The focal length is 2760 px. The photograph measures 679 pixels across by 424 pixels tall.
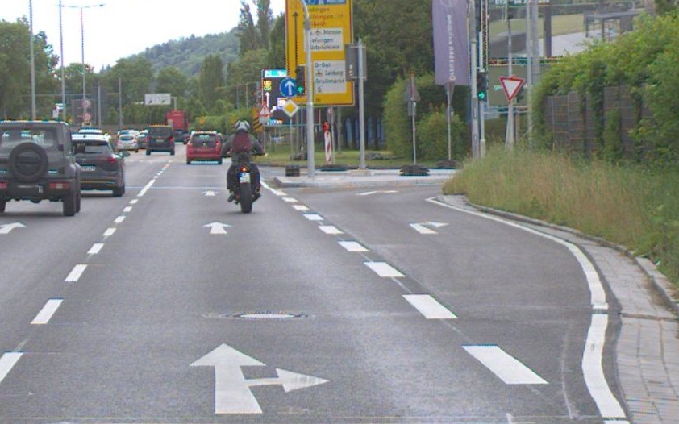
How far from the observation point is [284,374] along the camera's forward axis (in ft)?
57.2

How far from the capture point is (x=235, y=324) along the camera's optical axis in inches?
868

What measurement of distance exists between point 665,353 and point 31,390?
5270 mm

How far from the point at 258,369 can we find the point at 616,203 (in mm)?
24716

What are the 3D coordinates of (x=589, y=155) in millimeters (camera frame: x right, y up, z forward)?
(4914, 1123, 54579)

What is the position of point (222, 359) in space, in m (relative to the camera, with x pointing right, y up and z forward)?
(-0.78, -0.97, 18.25)

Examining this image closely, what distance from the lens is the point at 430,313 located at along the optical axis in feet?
77.3

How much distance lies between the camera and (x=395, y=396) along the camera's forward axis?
15.9 m

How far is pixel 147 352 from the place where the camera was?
1925 cm

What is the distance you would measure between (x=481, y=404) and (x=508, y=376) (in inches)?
69.5

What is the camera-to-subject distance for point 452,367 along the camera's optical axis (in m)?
18.0

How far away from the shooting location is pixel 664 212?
1477 inches

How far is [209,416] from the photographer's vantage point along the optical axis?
14834 millimetres

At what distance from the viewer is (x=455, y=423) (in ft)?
48.1

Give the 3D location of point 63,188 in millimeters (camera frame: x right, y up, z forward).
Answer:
(-4808, 413, 48038)
